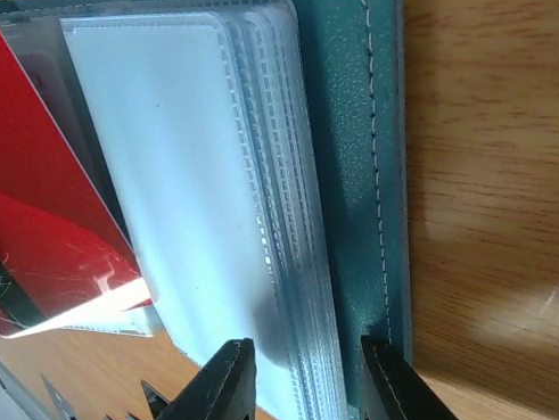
**Question:** Figure out whether the surface at x=416, y=18 or the surface at x=188, y=227 is nearer the camera.
**Answer:** the surface at x=416, y=18

**Question:** Figure out whether the surface at x=46, y=301 or the surface at x=355, y=228 is nearer the camera.
**Answer:** the surface at x=355, y=228

**Question:** Depth of the surface at x=229, y=403 from the viewer, in m?
**Answer:** 0.07 m

**Question:** Report the depth value at the surface at x=445, y=412. Answer in m.
**Answer:** 0.06 m

**Question:** Estimate the real-world distance between the surface at x=188, y=227 and the surface at x=355, y=228. Answer in m.
**Answer:** 0.04 m

**Question:** please estimate depth for the surface at x=375, y=208
Answer in m.
**Answer:** 0.07 m

